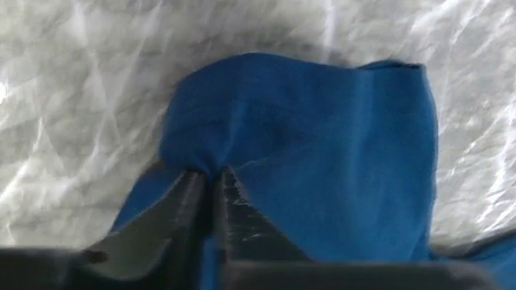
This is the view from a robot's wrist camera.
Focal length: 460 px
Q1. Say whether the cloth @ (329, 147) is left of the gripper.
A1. Nope

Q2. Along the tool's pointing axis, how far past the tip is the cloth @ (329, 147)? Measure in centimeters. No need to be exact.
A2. About 3 cm.

